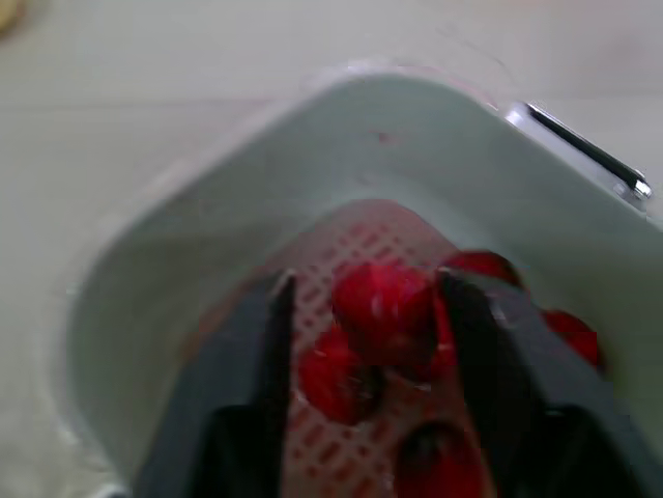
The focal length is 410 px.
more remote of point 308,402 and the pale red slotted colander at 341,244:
the pale red slotted colander at 341,244
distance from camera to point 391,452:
13.1 centimetres
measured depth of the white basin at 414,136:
13.8 centimetres
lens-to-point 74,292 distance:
10.3 centimetres
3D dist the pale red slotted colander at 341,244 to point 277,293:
8.2 centimetres
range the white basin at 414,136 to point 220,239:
7.4 centimetres
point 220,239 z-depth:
13.7 centimetres
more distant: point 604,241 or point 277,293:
point 604,241
